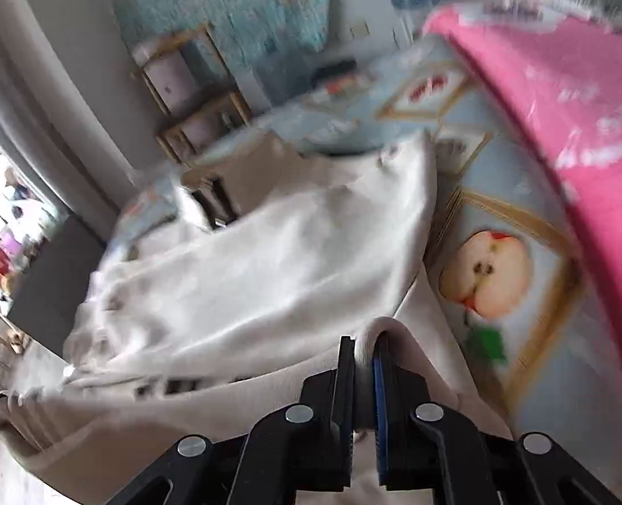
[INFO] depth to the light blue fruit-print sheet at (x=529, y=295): 18 centimetres
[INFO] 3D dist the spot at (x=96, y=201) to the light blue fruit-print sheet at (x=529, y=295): 202 centimetres
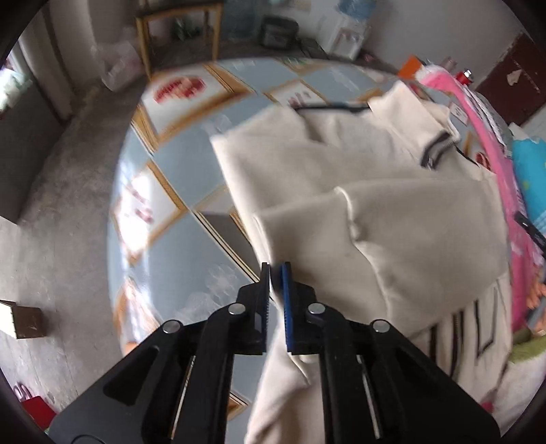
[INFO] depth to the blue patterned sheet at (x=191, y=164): 17 centimetres
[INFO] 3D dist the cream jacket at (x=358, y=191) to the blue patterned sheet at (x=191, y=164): 14 centimetres
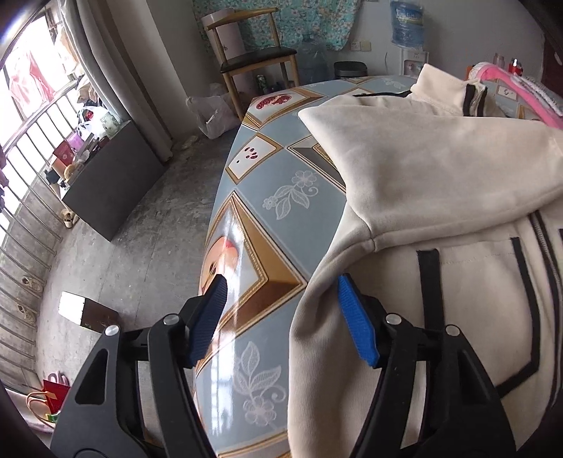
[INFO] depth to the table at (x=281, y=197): 20 centimetres
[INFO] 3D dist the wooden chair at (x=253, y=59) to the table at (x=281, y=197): 110 centimetres
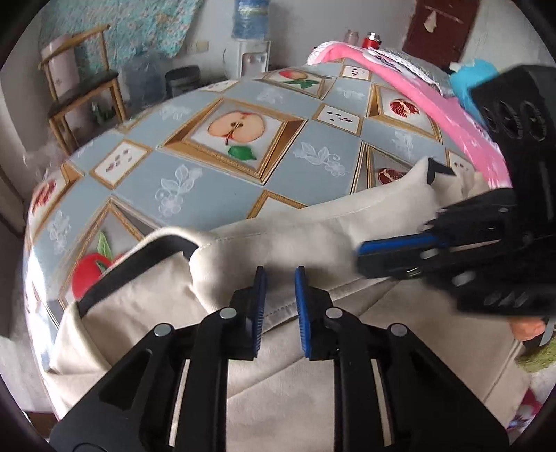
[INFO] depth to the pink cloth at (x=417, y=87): 38 centimetres
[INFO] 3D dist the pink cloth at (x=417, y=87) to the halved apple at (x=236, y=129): 49 centimetres
